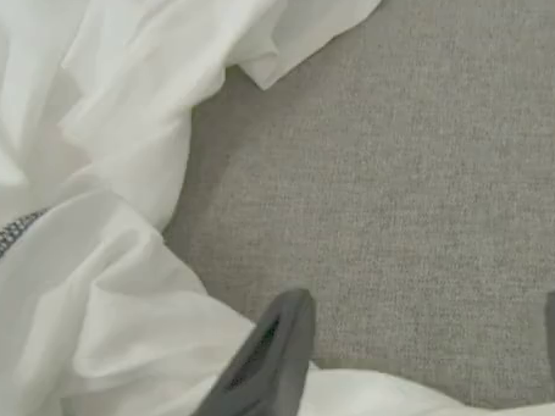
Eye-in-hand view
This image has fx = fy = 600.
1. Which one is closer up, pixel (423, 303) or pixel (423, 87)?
pixel (423, 303)
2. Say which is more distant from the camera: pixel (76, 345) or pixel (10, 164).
pixel (10, 164)
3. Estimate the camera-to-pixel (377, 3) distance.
28.1 centimetres
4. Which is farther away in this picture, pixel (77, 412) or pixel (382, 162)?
pixel (382, 162)
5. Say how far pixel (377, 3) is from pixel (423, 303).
15.4 centimetres
